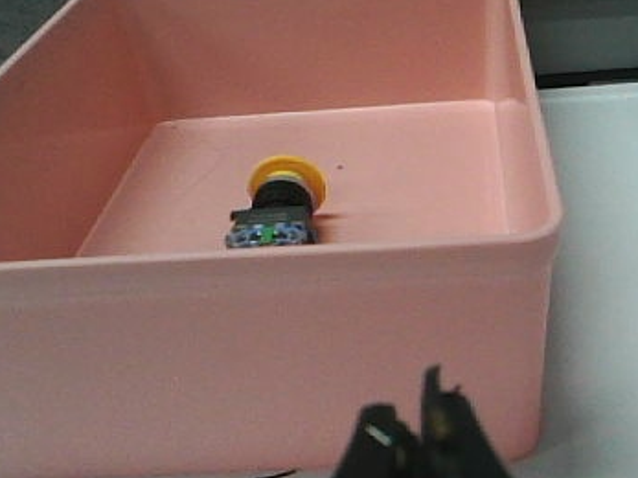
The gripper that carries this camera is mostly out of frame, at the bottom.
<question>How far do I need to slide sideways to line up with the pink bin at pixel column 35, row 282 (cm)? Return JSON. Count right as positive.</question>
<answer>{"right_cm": -11.4}</answer>
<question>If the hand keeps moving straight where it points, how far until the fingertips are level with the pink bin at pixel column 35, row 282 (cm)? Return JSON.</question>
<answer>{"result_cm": 15.1}</answer>
